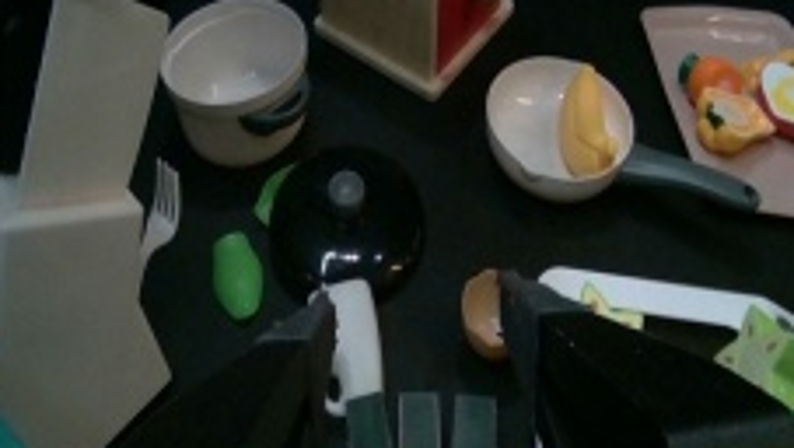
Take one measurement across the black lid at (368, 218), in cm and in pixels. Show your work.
Physical span: about 10.4 cm
Endpoints: (269, 227), (422, 214)
Span in the image = sqrt((422 - 269)^2 + (227 - 214)^2) = 154 px
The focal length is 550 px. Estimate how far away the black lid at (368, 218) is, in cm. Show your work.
Distance = focal length * physical span / span in the image = 550 * 10.4 / 154 = 37.1 cm
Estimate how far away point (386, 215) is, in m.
0.370
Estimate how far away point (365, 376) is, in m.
0.304
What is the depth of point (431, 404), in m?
0.280
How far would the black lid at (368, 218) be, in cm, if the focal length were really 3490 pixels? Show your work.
Distance = focal length * physical span / span in the image = 3490 * 10.4 / 154 = 235.7 cm
